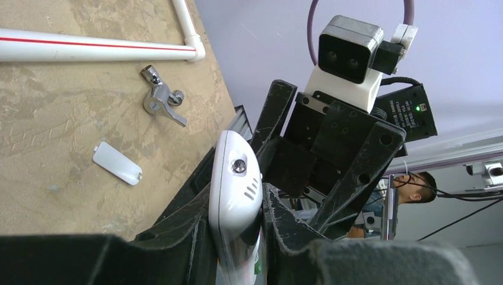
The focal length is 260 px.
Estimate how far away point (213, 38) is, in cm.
70.4
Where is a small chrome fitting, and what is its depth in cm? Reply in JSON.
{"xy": [160, 101], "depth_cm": 35.3}
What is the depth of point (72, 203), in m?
0.236
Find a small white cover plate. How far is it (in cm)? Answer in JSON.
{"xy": [117, 163], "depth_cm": 29.0}
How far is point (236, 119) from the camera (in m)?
0.707
